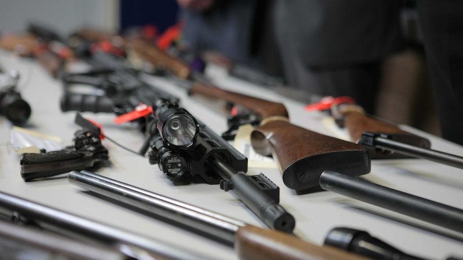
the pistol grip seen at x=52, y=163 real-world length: 3.9 in
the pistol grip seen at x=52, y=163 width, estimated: 1.3 in
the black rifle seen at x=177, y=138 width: 3.3 in
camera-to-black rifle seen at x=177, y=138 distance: 34.3 in
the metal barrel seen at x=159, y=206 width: 1.0 in
